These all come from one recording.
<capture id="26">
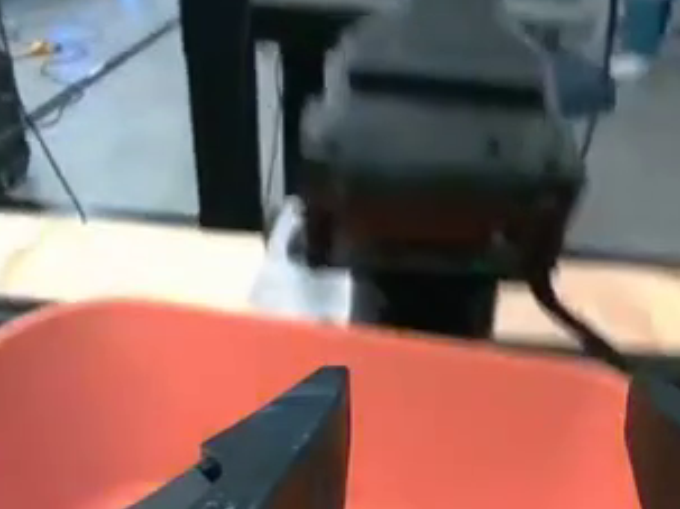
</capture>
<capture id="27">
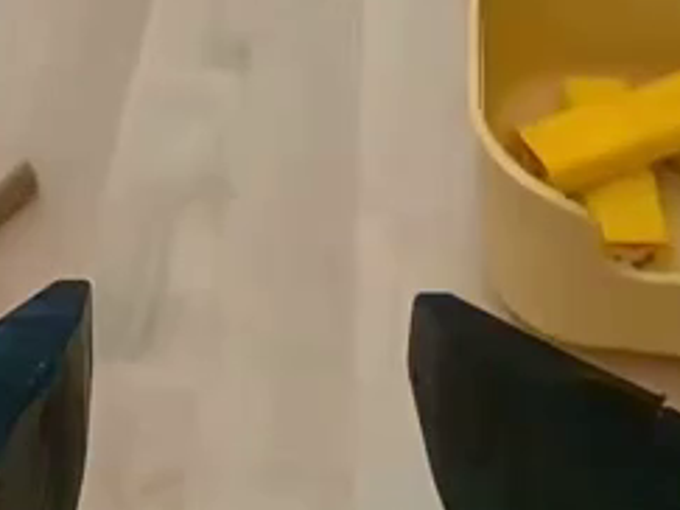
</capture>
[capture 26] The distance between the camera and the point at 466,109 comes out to 0.219 metres.
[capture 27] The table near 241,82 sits 0.370 metres from the camera.
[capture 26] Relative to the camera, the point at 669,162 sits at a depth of 2.679 metres.
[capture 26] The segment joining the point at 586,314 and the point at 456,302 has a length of 0.151 metres.
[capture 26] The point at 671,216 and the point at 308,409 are 2.473 metres apart.
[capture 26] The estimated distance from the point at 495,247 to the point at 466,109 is 0.044 metres.
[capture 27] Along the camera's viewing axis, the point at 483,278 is 0.309 metres out.
